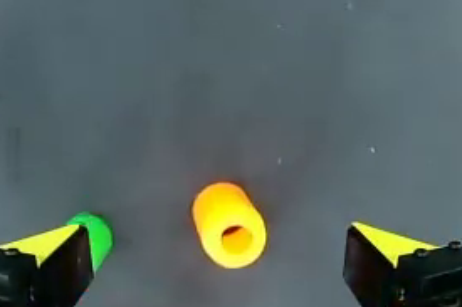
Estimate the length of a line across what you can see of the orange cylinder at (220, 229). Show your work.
Physical size ≈ 2.8 cm
Endpoints: (200, 242), (256, 208)
Size in pixels = sqrt((256 - 200)^2 + (242 - 208)^2) = 66 px
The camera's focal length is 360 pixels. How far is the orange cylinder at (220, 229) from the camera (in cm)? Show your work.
Depth = focal length * physical size / size in pixels = 360 * 2.8 / 66 = 15.3 cm
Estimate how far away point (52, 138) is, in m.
0.181
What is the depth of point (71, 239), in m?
0.096
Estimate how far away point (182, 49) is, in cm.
19.2
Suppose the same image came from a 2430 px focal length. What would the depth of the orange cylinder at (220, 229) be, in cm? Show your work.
Depth = focal length * physical size / size in pixels = 2430 * 2.8 / 66 = 103.1 cm
